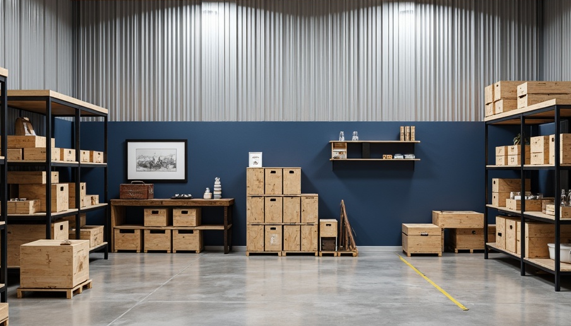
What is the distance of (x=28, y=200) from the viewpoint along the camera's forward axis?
26.2 ft

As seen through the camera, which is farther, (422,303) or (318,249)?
(318,249)

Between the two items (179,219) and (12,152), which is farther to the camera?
(179,219)

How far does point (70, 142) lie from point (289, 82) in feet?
14.8

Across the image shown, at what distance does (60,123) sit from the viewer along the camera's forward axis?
34.1 ft

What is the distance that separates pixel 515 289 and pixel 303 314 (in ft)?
10.5

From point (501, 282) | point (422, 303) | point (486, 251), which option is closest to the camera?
point (422, 303)

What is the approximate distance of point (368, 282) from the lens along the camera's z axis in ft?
26.3

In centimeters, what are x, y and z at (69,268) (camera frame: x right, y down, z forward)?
(-270, 131, 705)

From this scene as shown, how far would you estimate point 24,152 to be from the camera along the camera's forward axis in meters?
7.95

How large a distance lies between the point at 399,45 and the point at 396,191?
2.99 meters

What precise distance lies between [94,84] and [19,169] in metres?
3.10

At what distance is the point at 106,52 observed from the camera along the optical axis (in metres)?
11.6

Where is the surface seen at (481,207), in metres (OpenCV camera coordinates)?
(3.97, 0.91, 11.39)

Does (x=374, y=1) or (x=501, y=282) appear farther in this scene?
(x=374, y=1)

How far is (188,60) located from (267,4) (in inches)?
78.5

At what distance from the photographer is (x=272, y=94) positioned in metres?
11.5

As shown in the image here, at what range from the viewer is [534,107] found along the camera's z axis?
325 inches

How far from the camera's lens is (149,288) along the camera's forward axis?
7594 mm

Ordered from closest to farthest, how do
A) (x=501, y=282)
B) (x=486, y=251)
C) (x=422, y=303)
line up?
(x=422, y=303) < (x=501, y=282) < (x=486, y=251)

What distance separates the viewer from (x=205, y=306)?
6.63 metres

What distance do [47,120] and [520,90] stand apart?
23.6 ft

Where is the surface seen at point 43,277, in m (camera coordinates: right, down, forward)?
(-3.05, 1.44, 7.12)
